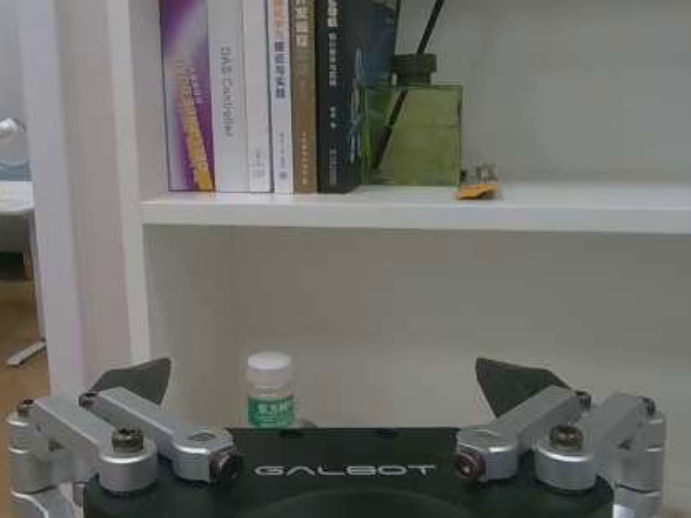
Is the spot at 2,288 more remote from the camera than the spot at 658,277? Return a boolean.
true
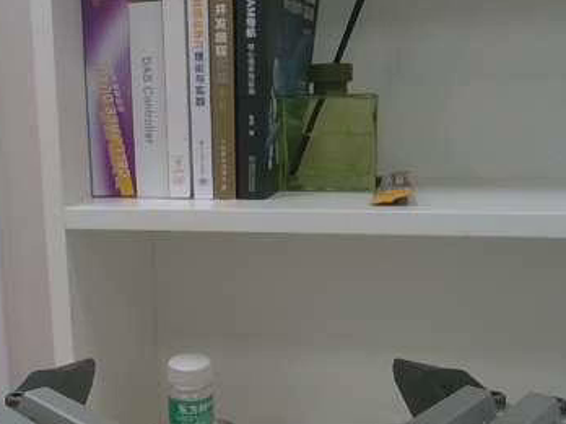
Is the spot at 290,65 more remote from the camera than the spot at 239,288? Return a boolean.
false
